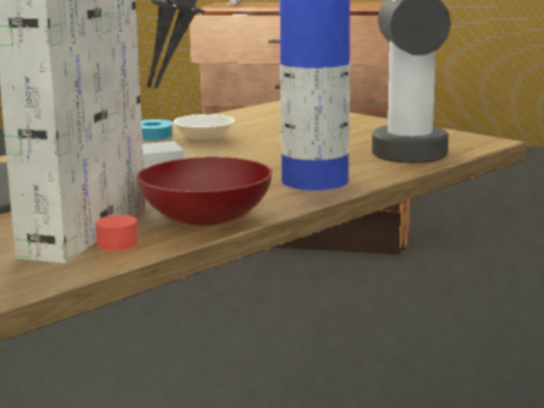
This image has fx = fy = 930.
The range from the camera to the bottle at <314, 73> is 113.4 cm.
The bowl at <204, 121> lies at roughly 150.5 cm from the camera.
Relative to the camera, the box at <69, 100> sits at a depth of 91.4 cm.
